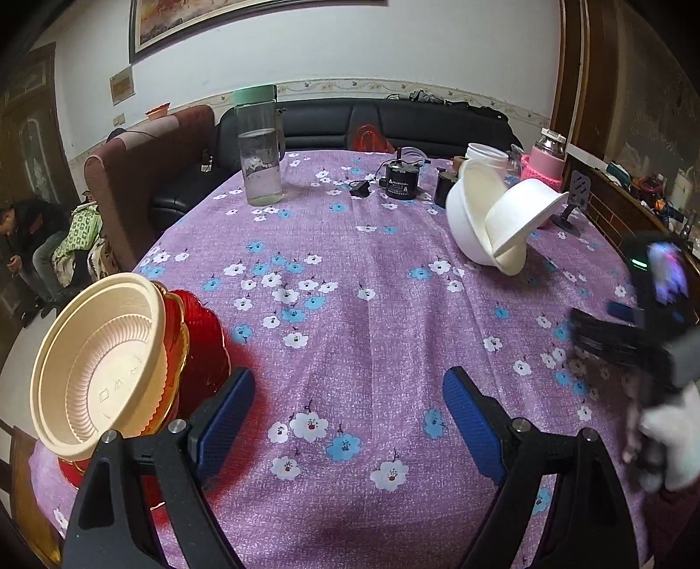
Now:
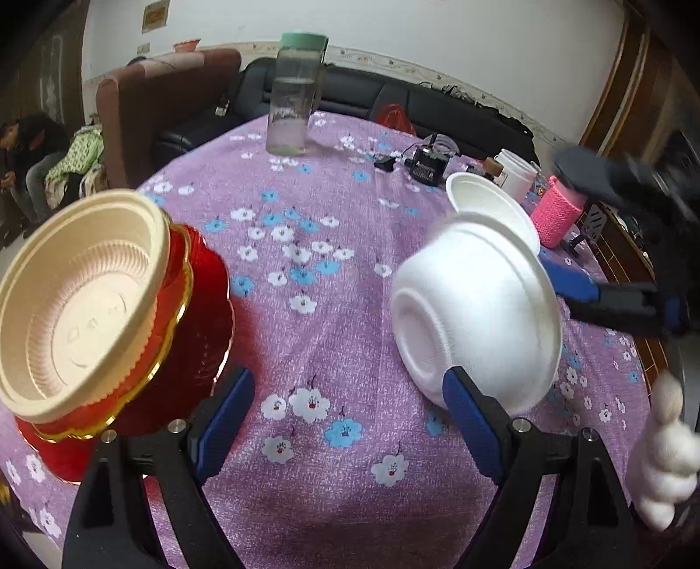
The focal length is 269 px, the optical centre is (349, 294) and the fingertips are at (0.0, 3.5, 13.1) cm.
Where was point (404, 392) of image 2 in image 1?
[397, 404]
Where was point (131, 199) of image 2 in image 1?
[129, 279]
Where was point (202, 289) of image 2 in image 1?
[200, 343]
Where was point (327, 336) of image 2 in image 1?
[317, 364]
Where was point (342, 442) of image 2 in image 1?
[343, 456]
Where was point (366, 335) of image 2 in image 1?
[355, 358]
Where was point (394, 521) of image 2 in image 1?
[402, 523]
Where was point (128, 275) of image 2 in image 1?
[141, 341]
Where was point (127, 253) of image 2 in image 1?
[138, 323]
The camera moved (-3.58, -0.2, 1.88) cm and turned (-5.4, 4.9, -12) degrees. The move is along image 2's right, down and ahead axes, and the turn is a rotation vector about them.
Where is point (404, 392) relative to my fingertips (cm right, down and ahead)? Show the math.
Match in image 1: (397, 404)
Lens distortion: small
Corrected for the turn = (397, 404) rotated by (5.4, -4.9, 12) degrees = (352, 380)
Parallax in x = 352 - 404 = -52 px
Pixels from centre = 352 - 349 = 3 px
Depth = (focal length × move right - pixels from centre × move ahead) / parallax = (269 × (-3.58) - 3 × 1.88) / (-52) = (-963.02 - 5.64) / (-52) = -968.66 / (-52) = 18.6 cm
Right of the camera ≈ 4.0 cm
Down from the camera ≈ 7.2 cm
Offset = (right, down, depth) - fingertips = (4.0, 7.2, 18.6) - (0.0, 3.5, 13.1) = (4.0, 3.7, 5.5) cm
Would the fingertips close on that exact spot? no
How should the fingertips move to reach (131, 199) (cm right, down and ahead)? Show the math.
Match in image 1: (129, 279)
Lens distortion: too large to triangulate
Depth by eye ≈ 11.5 cm
Right of the camera ≈ -13.2 cm
Down from the camera ≈ -5.7 cm
Offset = (right, down, depth) - fingertips = (-13.2, -5.7, 11.5) - (0.0, 3.5, 13.1) = (-13.2, -9.2, -1.6) cm
Would the fingertips close on that exact spot? no
